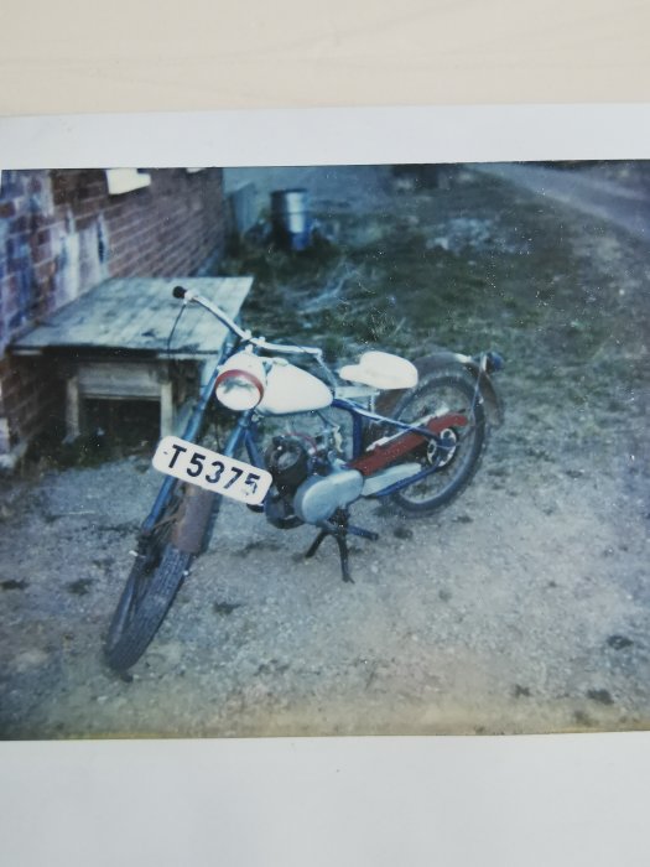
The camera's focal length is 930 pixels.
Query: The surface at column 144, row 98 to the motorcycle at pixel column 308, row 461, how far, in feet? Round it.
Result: 5
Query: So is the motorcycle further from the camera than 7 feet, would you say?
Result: yes
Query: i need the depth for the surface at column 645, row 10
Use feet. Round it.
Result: 13
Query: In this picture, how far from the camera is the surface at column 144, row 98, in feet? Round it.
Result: 13
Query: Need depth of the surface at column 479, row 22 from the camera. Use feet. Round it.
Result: 13
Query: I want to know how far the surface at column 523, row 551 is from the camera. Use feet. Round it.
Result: 13
